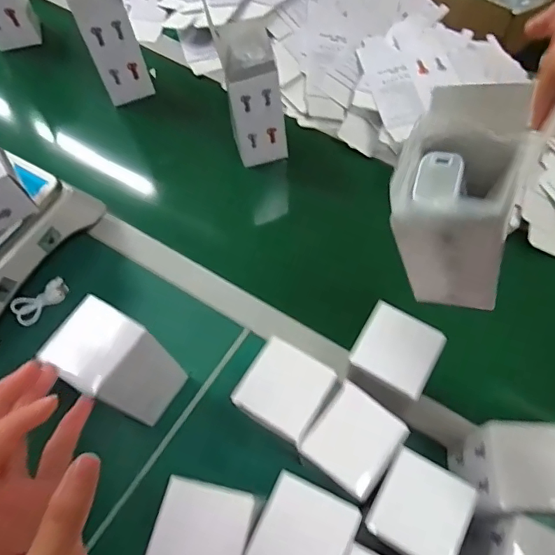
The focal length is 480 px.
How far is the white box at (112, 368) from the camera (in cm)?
51.6
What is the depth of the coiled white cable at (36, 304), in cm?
63.8
